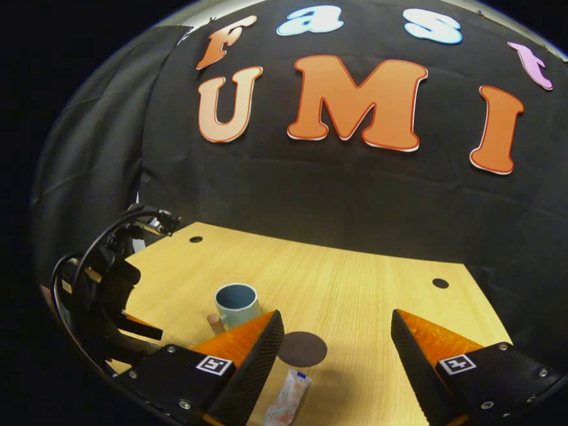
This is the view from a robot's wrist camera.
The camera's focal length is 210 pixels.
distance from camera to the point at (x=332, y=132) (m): 0.516
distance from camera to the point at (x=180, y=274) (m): 0.532
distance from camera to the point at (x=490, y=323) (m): 0.222
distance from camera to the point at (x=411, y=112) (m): 0.396
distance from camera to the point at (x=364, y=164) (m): 0.514
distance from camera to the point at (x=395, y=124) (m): 0.429
